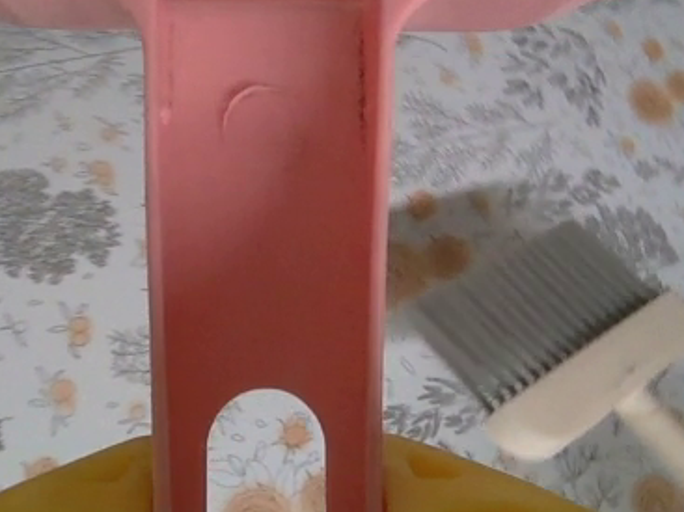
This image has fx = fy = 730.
The spot at (15, 291) is how far from the camera?
(A) 22.6 cm (B) 38.8 cm
Answer: (B) 38.8 cm
The handle located at (263, 224) or the spot at (554, 280): which one is nearer the camera?
(A) the spot at (554, 280) (B) the handle located at (263, 224)
Answer: (B) the handle located at (263, 224)
How long would a straight line from the spot at (40, 216) to the spot at (207, 149) be?
(A) 66.3 cm (B) 36.5 cm (C) 120.5 cm
Answer: (B) 36.5 cm
Tell me how far into the scene the spot at (71, 170) sits, measured from the camera.
(A) 26.6 cm (B) 66.2 cm (C) 41.9 cm (D) 104.5 cm
Answer: (C) 41.9 cm
Find the distance between the spot at (468, 339) and the camera.
(A) 36.7 cm (B) 19.6 cm
Answer: (A) 36.7 cm
If I'm looking through this camera, how far away is the spot at (40, 216)?
(A) 84.9 cm (B) 178.4 cm (C) 374.8 cm (D) 40.4 cm
Answer: (D) 40.4 cm
The handle located at (263, 224) is how far from the spot at (123, 175)?
(A) 65.7 cm (B) 114.8 cm (C) 37.6 cm
Answer: (C) 37.6 cm
